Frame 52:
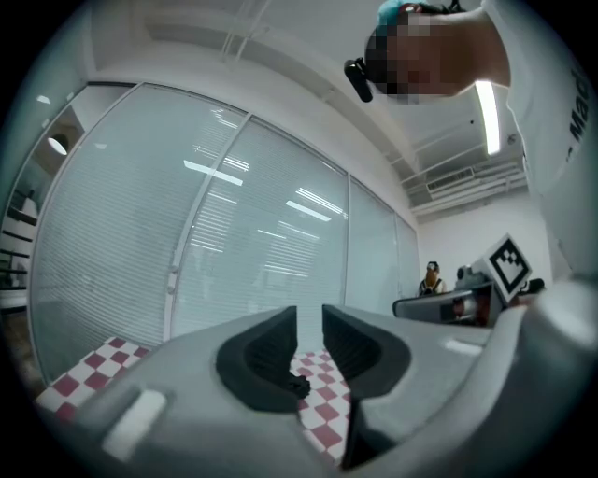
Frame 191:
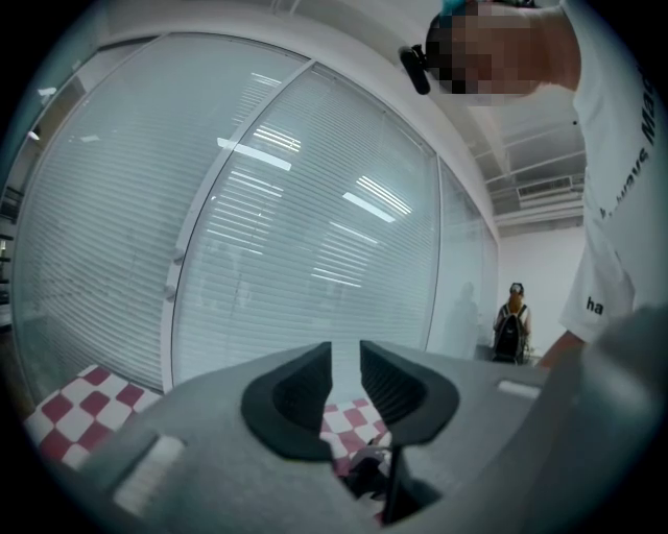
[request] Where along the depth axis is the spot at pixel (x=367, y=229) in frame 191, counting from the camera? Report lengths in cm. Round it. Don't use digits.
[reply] Sixty-three centimetres.
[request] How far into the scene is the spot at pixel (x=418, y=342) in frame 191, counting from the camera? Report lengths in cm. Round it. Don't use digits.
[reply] Seventy-seven centimetres.
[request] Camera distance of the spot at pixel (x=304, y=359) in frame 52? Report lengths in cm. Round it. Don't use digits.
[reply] Seventy-four centimetres.
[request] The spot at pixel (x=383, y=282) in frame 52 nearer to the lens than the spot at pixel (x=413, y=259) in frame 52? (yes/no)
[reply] Yes.
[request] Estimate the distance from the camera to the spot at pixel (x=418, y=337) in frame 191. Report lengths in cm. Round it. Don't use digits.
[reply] Seventy-eight centimetres.
